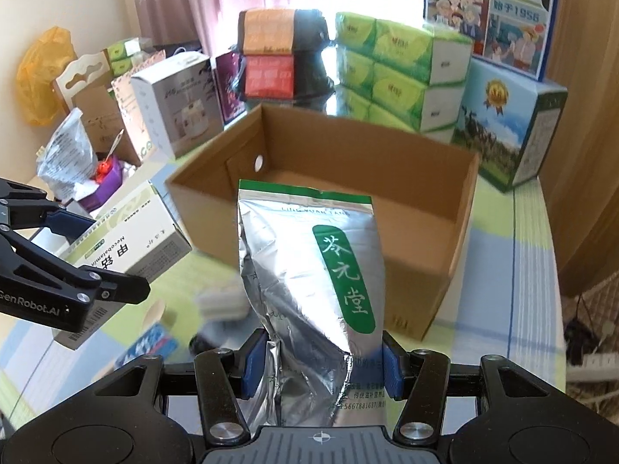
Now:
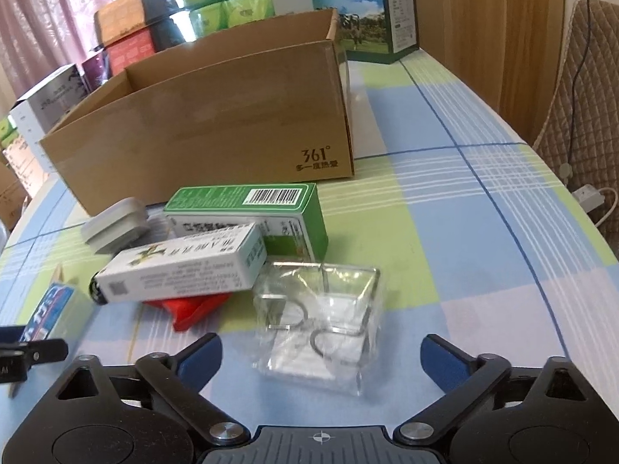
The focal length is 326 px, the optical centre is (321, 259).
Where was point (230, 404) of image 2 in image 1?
out of view
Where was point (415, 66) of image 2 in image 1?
[523, 205]
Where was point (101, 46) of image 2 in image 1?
[240, 51]
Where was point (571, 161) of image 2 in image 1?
[618, 321]
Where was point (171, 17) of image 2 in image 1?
[320, 53]
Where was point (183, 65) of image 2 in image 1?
[319, 133]
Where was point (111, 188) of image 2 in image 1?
[224, 250]
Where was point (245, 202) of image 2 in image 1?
hidden
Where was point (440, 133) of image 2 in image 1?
[505, 313]
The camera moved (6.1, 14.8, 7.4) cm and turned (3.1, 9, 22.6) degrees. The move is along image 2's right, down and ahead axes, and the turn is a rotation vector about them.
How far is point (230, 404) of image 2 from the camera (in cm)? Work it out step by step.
Match in image 1: out of view, so can't triangulate
Depth by eye ≈ 17.4 cm
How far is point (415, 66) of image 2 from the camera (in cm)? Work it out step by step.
Match in image 1: (523, 205)
Lens distortion: too large to triangulate
Depth by eye ≈ 46.3 cm
